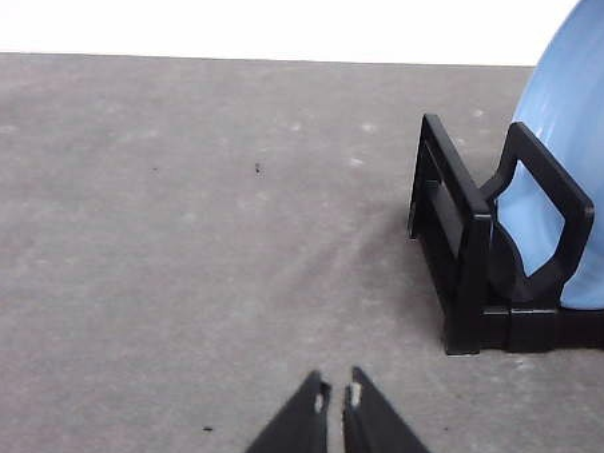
Report the point-to-point distance between the point at x=206, y=32 and the point at x=250, y=369. [cm] -> 52 cm.
How far into the scene is the point at x=527, y=298, counting from the camera in cm? -> 29 cm.
How far from the camera would you say the point at x=70, y=385 is in cm? -> 28 cm.
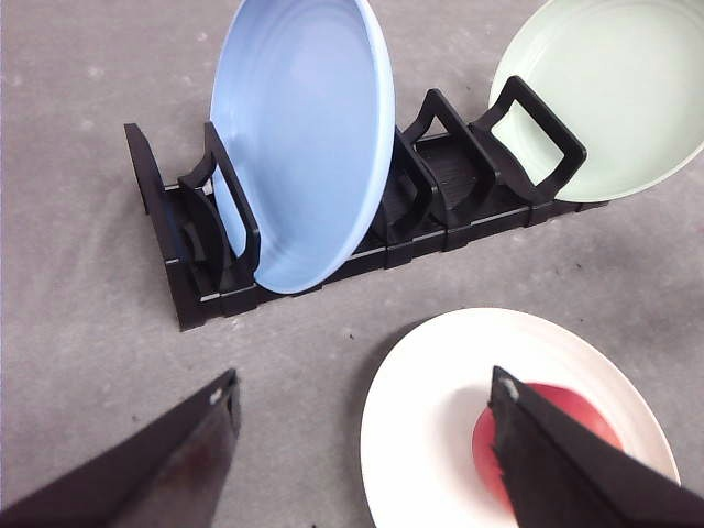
Report the point-to-point distance between the point at x=501, y=218 and the point at x=487, y=164. [cm] -> 7 cm.
How far into the scene is the point at x=2, y=436, counting from the camera in cm? -> 29 cm.
How far from the camera would you say the point at x=487, y=164 is in cm? -> 38 cm.
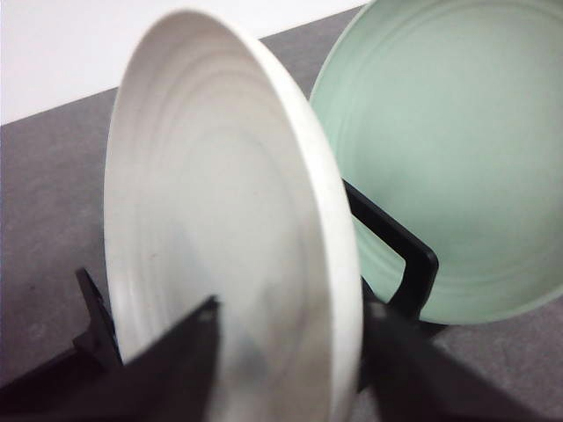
Report the point-to-point distance between the point at x=255, y=138 and the point at x=32, y=87. [cm] -> 48 cm.
How far into the scene is the point at x=298, y=26, counting from the camera in cm? -> 64 cm.
How far from the camera would you say the point at x=32, y=87 is in cm? -> 49 cm.
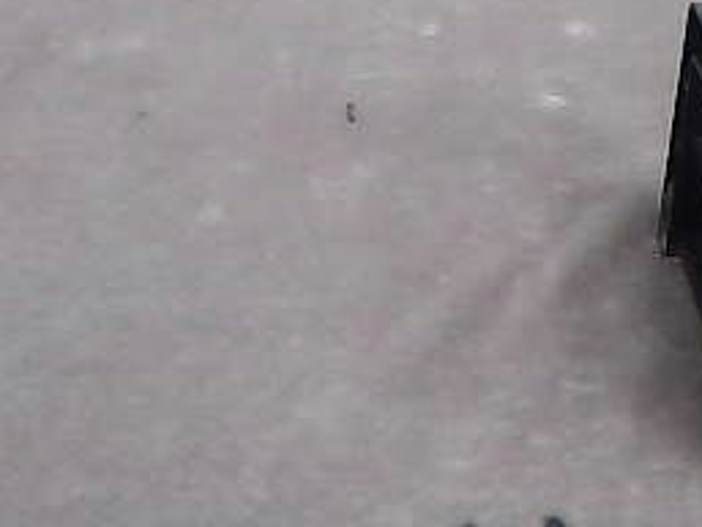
Report the point-to-point distance between the point at x=635, y=432 and the point at x=353, y=471. [cm] -> 7 cm.
How far into the scene is the point at x=635, y=432, counting from the camera in cm? -> 31 cm.
How far from the camera would you say the point at x=594, y=443 is in cm? -> 31 cm.
